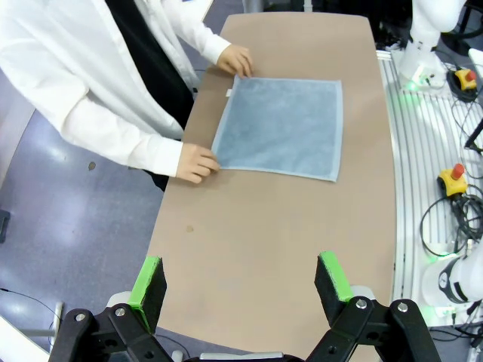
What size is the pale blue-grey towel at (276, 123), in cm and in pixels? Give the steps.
Real size ≈ 34.8 cm
Opposite edges: (221, 117), (341, 131)
Size in pixels = √((341 − 221)² + (131 − 117)²) = 121 px
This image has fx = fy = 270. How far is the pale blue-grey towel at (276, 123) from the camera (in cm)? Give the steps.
Depth = focal length × real size ÷ size in pixels = 270 × 34.8 ÷ 121 = 77.7 cm
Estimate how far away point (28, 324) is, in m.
1.552
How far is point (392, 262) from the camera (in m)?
0.543
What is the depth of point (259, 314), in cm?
55.8
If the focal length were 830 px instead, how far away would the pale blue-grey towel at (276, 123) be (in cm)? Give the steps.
Depth = focal length × real size ÷ size in pixels = 830 × 34.8 ÷ 121 = 238.7 cm
